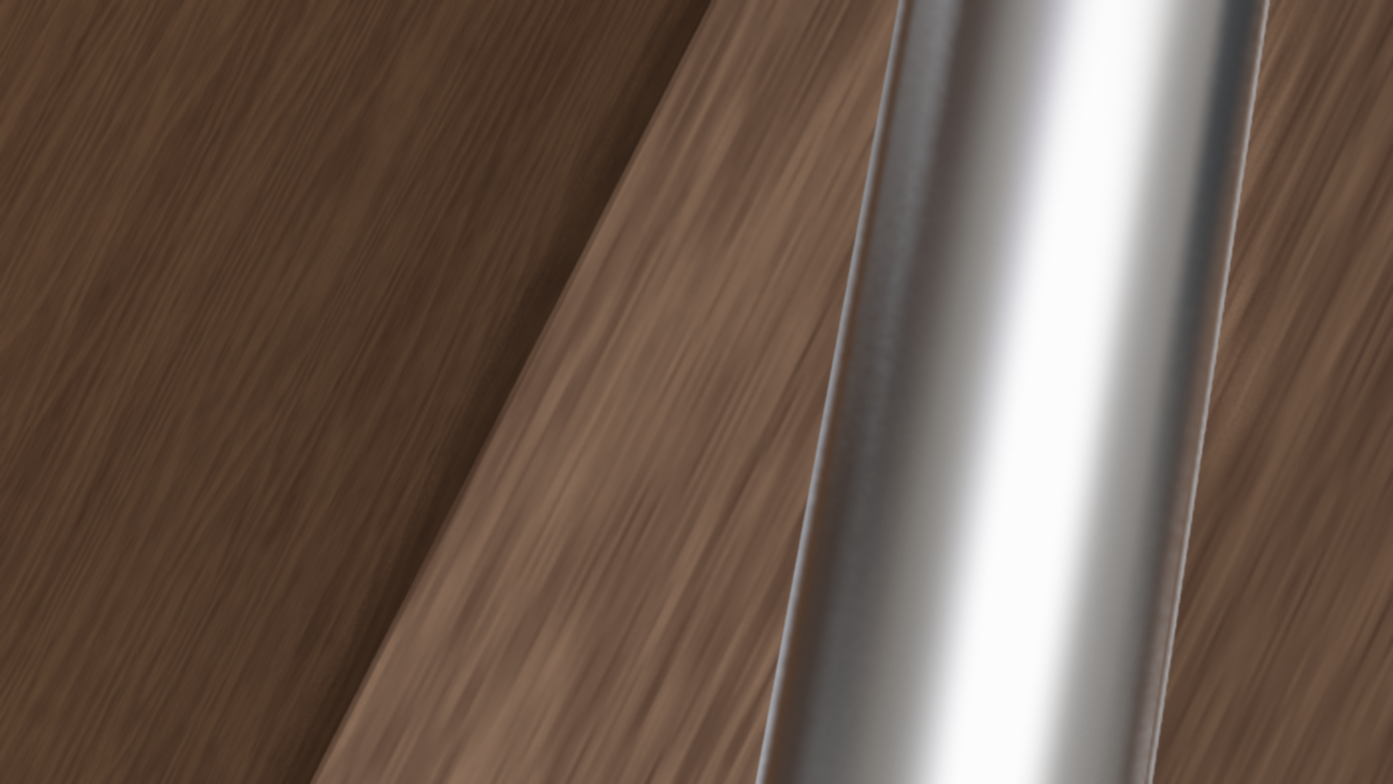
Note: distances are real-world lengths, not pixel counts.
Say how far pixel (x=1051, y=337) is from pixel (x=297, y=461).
roughly 125.9 cm

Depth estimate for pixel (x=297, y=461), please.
roughly 182.2 cm

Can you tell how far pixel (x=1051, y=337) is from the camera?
roughly 59.4 cm

